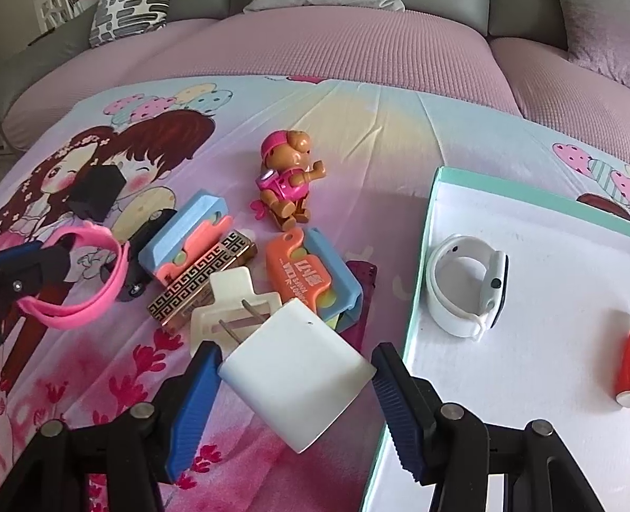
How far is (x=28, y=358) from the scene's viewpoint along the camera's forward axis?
17.2 centimetres

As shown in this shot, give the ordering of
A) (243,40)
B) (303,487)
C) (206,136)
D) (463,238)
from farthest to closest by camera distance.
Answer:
(243,40) > (206,136) > (463,238) > (303,487)

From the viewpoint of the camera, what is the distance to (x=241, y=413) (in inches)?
6.14

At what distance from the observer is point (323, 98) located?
1.079ft

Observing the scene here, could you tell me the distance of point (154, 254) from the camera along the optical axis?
17.8cm

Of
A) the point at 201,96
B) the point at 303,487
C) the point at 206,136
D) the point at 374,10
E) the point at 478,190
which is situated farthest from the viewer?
the point at 374,10

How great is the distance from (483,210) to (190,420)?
224 mm

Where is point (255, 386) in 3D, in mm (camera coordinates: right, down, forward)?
(-20, 44, 102)

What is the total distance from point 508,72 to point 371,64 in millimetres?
322

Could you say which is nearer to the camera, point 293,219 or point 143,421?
point 143,421

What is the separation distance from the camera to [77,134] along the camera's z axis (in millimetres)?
350

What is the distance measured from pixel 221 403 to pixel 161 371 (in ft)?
0.14

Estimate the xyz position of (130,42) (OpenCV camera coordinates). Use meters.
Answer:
(-0.550, -0.662, 0.716)

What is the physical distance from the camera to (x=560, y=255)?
7.49 inches

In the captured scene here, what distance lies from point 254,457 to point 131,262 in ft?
0.47

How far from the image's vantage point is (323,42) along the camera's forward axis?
0.46 meters

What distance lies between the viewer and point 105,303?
132 mm

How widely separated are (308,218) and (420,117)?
173mm

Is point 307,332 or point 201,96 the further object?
point 201,96

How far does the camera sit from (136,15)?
721mm

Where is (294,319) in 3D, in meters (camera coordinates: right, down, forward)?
(-0.007, 0.022, 0.114)

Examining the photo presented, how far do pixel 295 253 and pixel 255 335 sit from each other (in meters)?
0.09

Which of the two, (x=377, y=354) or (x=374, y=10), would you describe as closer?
(x=377, y=354)
